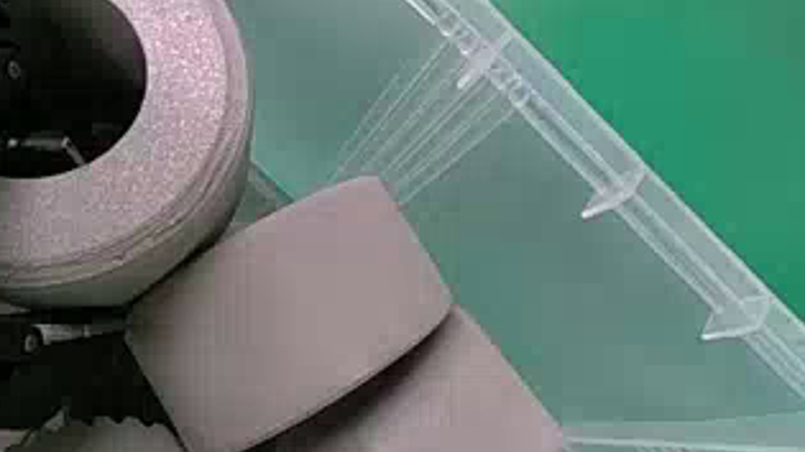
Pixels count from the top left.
| required jaw opening for the gray block at (300, 307) (cm) | 5.0 |
| length of the gray block at (300, 307) (cm) | 8.6 |
